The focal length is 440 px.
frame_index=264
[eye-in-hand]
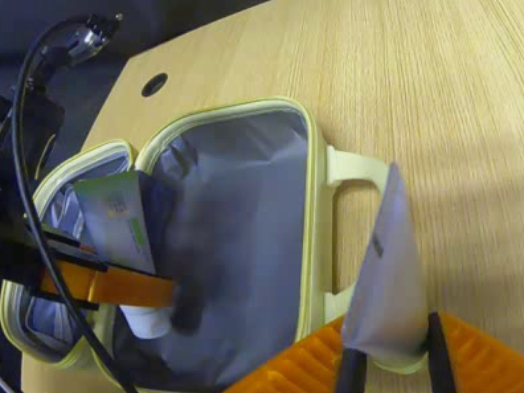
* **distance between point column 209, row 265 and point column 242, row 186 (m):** 0.092
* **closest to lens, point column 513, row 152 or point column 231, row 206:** point column 513, row 152
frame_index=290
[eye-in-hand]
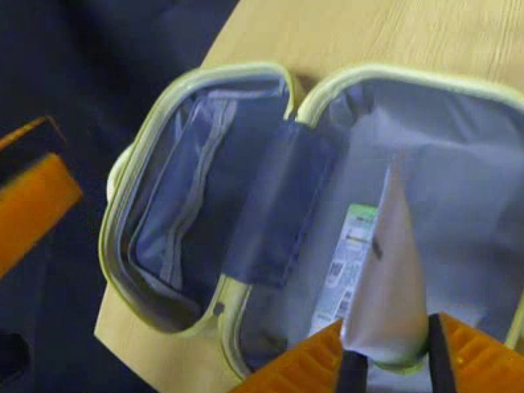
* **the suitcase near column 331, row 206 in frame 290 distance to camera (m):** 0.365
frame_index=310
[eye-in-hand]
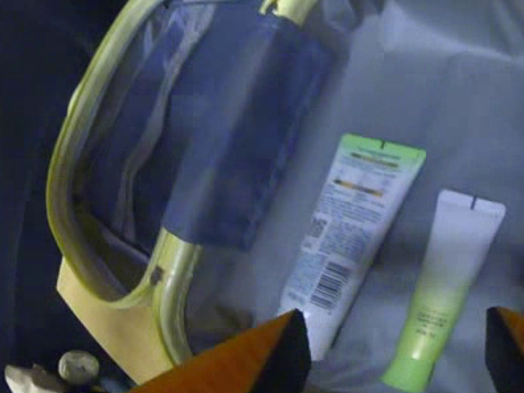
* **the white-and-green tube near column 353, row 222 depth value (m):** 0.234
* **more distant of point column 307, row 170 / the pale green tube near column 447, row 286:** point column 307, row 170
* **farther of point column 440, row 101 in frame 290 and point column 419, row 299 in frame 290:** point column 440, row 101 in frame 290
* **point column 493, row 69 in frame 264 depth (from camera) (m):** 0.362
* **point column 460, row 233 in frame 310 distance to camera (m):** 0.195
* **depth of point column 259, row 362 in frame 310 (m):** 0.118
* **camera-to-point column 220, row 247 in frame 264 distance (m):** 0.400
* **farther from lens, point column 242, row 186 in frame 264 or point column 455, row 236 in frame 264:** point column 242, row 186 in frame 264
